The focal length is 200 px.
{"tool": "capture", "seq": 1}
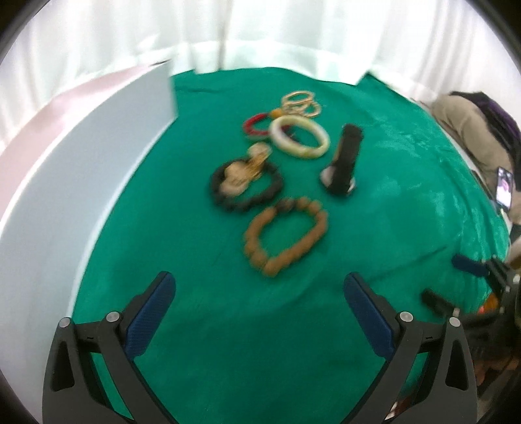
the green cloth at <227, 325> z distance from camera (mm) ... 121
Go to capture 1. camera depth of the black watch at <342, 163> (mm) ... 167
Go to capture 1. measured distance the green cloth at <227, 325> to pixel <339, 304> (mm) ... 83
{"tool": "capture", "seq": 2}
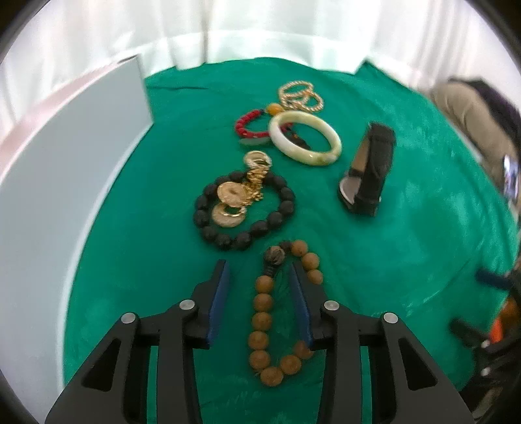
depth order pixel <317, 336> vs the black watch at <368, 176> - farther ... black watch at <368, 176>
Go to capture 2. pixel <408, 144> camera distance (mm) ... 217
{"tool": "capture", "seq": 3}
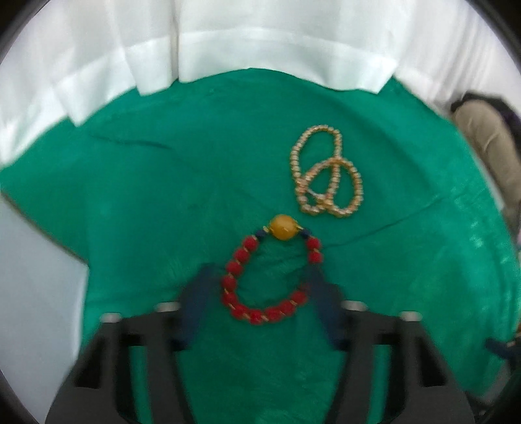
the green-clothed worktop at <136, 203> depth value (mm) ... 147
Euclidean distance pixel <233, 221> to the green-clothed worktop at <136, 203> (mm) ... 85
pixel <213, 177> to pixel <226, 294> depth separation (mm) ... 48
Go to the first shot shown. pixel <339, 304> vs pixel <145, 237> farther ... pixel <145, 237>
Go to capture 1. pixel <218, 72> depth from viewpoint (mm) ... 401
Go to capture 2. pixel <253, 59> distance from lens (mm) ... 367
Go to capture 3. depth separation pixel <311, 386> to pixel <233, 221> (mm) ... 55
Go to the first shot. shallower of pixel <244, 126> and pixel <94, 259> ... pixel <94, 259>
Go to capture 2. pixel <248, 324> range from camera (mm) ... 104
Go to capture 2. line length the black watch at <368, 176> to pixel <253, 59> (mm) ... 431
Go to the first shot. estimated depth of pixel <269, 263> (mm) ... 146
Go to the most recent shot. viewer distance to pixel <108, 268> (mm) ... 117
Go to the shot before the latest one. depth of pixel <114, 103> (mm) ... 132
